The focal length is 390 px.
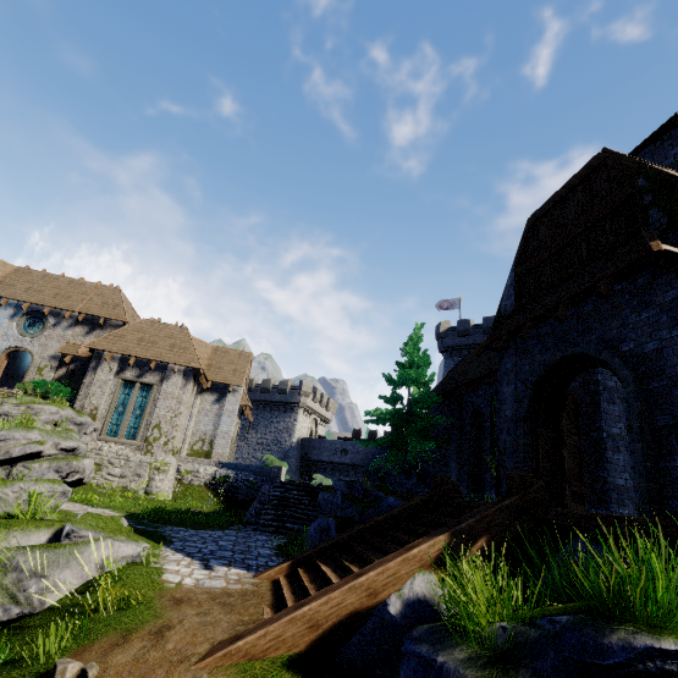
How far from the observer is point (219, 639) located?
5.30 m

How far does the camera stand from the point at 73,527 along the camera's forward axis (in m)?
7.88

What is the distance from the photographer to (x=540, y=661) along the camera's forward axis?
9.96 ft

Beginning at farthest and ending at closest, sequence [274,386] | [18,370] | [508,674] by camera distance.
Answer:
[274,386], [18,370], [508,674]

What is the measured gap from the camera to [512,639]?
331 cm

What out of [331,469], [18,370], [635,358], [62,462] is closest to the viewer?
[635,358]

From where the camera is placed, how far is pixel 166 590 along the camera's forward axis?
22.2ft

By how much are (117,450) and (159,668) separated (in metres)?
20.8

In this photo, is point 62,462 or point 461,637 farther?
point 62,462

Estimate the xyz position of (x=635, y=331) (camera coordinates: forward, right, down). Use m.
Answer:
(8.06, 6.17, -0.13)

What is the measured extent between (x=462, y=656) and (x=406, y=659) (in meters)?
0.60

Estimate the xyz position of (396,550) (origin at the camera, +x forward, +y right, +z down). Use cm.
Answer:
(665, 100, 368)

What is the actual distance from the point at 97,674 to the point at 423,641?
4.04m

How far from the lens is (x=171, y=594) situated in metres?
6.63

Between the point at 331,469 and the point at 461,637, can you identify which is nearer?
the point at 461,637

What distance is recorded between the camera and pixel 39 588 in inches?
260

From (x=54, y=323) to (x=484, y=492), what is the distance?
95.0 ft

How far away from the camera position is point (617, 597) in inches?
119

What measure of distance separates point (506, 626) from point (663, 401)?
6008mm

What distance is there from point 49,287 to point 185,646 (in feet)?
101

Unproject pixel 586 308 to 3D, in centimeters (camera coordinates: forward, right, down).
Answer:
(952, 607, -72)

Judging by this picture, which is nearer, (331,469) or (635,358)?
(635,358)

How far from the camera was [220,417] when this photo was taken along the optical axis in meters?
27.4
